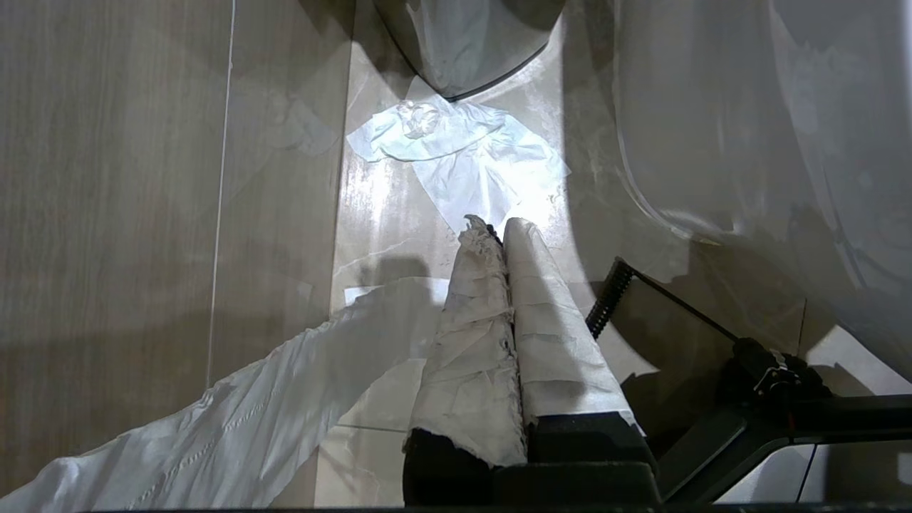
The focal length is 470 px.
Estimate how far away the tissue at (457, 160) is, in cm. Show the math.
Actual size ≈ 12.9 cm
Endpoints: (429, 196), (497, 110)
Apparent size = √((497 − 429)² + (196 − 110)²) = 110 px
Depth = focal length × actual size ÷ apparent size = 470 × 12.9 ÷ 110 = 55.1 cm
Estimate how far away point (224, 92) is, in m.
0.287
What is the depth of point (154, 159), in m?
0.230
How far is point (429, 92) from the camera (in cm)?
53.7
